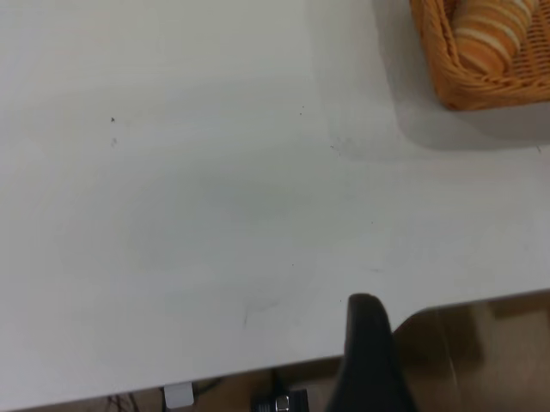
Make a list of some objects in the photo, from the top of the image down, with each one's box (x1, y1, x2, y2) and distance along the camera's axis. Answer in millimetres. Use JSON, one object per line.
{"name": "orange wicker basket", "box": [410, 0, 550, 110], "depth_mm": 470}
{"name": "striped bread roll", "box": [452, 0, 539, 74], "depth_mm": 434}

